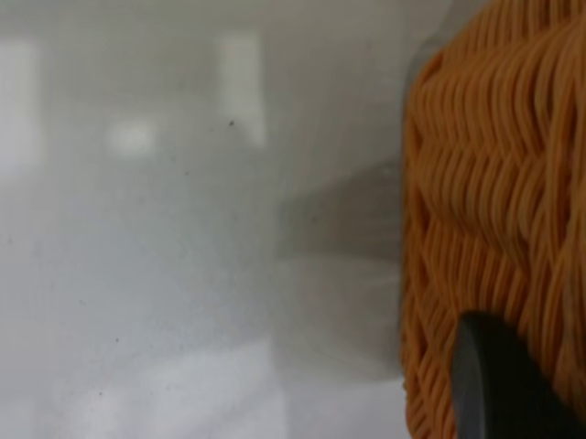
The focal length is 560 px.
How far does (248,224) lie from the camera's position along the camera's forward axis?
0.182 meters

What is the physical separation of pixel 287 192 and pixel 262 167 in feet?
0.040

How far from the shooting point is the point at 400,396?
0.741ft

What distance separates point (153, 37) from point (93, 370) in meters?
0.102

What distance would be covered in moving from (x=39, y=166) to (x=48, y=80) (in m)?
0.023

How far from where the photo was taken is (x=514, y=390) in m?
0.095

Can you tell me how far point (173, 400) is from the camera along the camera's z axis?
18.9 cm

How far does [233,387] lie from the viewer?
19.6 centimetres

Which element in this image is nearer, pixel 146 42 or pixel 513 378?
pixel 513 378

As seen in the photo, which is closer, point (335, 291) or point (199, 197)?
point (199, 197)

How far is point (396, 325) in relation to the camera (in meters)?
0.216

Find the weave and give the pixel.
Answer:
(494, 183)

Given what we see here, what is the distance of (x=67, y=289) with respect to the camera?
0.544 feet

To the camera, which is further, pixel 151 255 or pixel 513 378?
pixel 151 255

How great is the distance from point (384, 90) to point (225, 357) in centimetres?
10.5

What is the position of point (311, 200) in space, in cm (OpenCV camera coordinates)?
(0.4, -0.9, 18.8)

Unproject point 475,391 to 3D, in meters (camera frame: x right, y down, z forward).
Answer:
(0.031, 0.029, 0.098)

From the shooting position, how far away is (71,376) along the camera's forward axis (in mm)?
173
